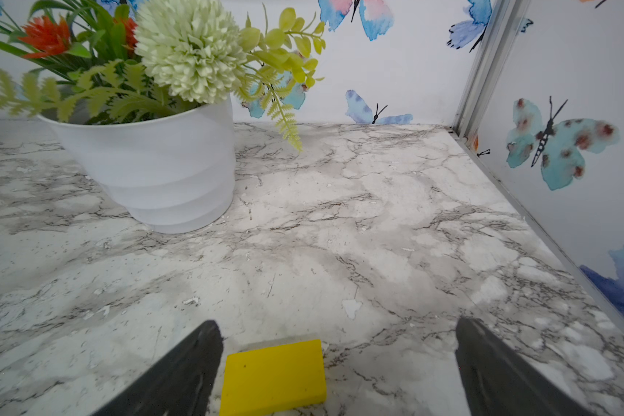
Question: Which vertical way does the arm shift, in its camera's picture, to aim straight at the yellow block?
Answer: down

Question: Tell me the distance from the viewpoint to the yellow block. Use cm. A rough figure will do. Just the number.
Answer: 15

